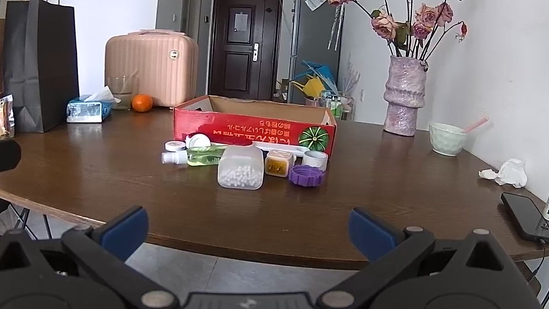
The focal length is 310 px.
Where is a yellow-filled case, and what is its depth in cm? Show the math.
Pixel: (278, 164)
Edge pixels: (277, 176), (281, 151)
Size in pixels = sqrt((281 - 277)^2 + (176 - 151)^2) = 25 px
Actual size ≈ 4.1 cm
Distance = focal length * actual size / size in pixels = 310 * 4.1 / 25 = 50.8 cm
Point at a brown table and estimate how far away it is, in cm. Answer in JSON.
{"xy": [125, 173], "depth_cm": 44.8}
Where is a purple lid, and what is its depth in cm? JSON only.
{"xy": [305, 175], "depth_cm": 45.4}
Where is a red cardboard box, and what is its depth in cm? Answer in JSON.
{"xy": [255, 129], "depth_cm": 59.2}
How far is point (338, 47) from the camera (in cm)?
326.2
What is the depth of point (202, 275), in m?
1.209
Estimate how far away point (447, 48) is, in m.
0.899
